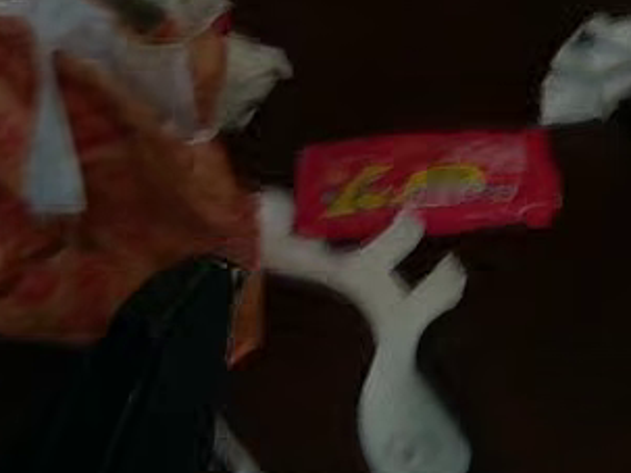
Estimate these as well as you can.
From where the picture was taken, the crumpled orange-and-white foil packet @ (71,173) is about 20.0 centimeters away.
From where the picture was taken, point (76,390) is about 8.1 centimeters away.
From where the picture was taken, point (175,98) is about 20.0 centimeters away.
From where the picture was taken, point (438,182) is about 25.1 centimeters away.
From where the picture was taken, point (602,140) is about 25.4 centimeters away.
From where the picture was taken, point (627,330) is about 21.7 centimeters away.
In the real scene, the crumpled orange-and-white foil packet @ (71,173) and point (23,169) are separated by 3.3 centimeters, point to point.
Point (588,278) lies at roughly 22.9 centimeters from the camera.
